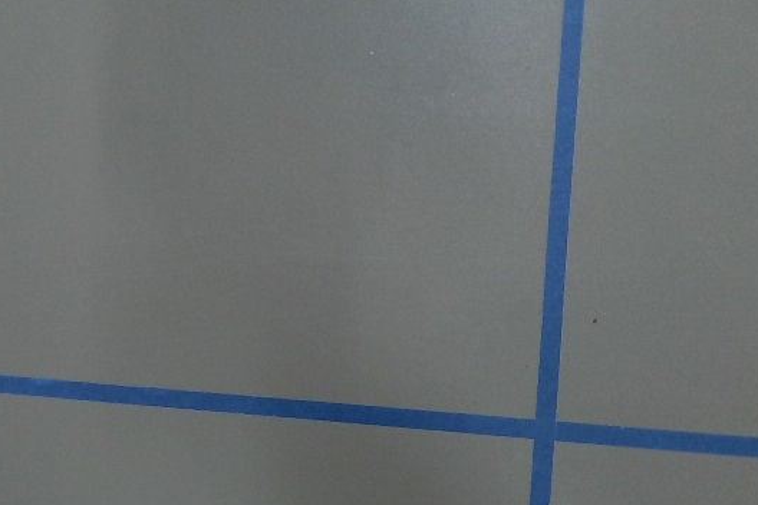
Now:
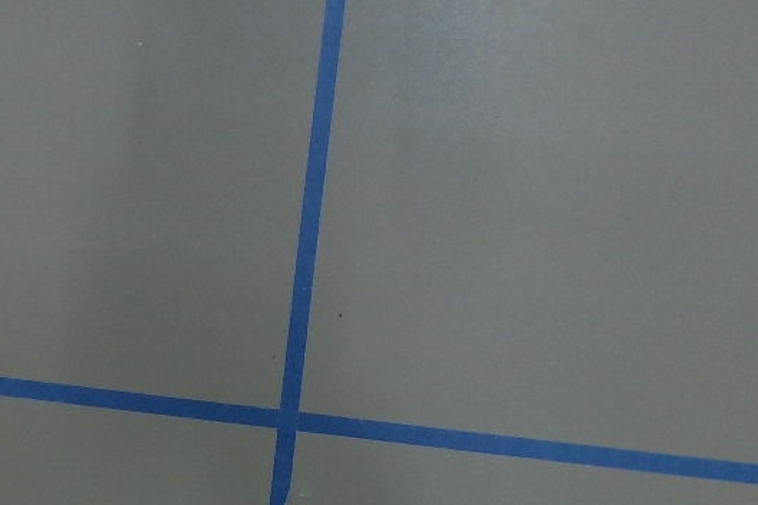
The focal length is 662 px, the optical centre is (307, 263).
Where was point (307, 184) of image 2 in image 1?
[554, 186]
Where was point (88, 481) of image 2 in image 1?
[338, 498]
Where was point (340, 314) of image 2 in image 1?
[596, 319]
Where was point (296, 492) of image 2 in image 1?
[557, 504]
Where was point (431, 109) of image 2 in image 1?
[682, 104]
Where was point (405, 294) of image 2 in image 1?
[664, 296]
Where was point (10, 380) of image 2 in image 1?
[254, 398]
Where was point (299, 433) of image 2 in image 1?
[558, 444]
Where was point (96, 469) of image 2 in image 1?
[347, 486]
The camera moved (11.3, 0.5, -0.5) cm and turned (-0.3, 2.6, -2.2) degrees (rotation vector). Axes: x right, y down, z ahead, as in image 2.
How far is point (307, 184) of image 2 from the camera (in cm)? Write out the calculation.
In image 1: (554, 186)
Lens distortion: small
Corrected for the turn = (554, 186) rotated by (0.3, -2.6, 2.2) degrees = (523, 193)
Disparity in x = 523 - 307 = 216 px
Pixels from centre = 523 - 307 = 216 px
Depth = (focal length · move right - pixels from centre · move ahead) / disparity = (662 · 11.3 - 216 · (-0.5)) / 216 = (7480.6 - (-108)) / 216 = 7588.6 / 216 = 35.1 cm
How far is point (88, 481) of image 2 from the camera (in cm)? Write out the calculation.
In image 1: (338, 498)
Lens distortion: small
Corrected for the turn = (338, 498) rotated by (0.3, -2.6, 2.2) degrees = (299, 494)
Disparity in x = 299 - 88 = 211 px
Pixels from centre = 299 - 307 = -8 px
Depth = (focal length · move right - pixels from centre · move ahead) / disparity = (662 · 11.3 - (-8) · (-0.5)) / 211 = (7480.6 - 4) / 211 = 7476.6 / 211 = 35.4 cm
